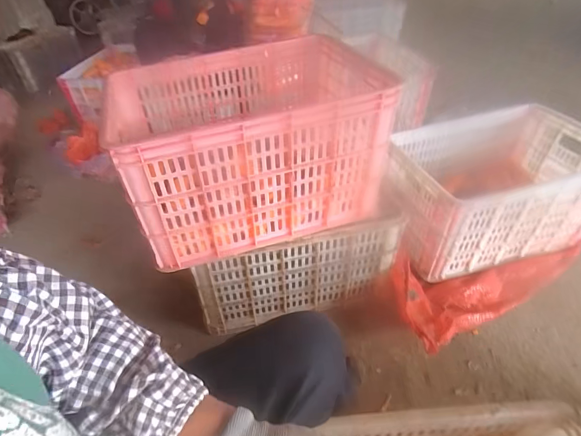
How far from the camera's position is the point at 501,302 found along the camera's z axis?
2.918ft

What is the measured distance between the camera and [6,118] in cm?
155.4

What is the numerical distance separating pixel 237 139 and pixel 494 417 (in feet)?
1.74

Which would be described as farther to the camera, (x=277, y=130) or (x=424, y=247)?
(x=424, y=247)

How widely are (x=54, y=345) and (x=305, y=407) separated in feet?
0.86

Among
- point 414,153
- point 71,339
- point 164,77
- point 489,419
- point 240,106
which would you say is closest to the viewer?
point 71,339

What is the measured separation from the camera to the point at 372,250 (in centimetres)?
80.3

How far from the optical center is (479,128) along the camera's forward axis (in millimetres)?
1077

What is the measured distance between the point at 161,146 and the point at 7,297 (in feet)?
1.06

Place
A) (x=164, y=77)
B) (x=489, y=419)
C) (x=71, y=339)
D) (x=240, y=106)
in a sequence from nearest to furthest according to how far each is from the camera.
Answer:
(x=71, y=339), (x=489, y=419), (x=164, y=77), (x=240, y=106)

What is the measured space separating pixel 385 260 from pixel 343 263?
10.2 centimetres

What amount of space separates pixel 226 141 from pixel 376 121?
0.26 metres

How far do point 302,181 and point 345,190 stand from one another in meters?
0.11

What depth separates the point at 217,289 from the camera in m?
0.75

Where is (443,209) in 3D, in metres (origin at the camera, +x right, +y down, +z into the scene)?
(0.340, -0.016, 0.832)

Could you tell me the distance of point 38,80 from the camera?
1.80 metres

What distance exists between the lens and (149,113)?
2.532 feet

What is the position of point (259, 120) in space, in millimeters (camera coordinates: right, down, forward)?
(-49, -146, 537)

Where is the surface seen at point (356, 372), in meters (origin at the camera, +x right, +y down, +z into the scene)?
(0.138, 0.333, 0.753)

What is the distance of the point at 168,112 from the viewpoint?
2.567ft

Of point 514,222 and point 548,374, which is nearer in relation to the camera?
point 548,374

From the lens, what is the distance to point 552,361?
0.81m

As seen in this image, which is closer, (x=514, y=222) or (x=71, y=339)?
(x=71, y=339)
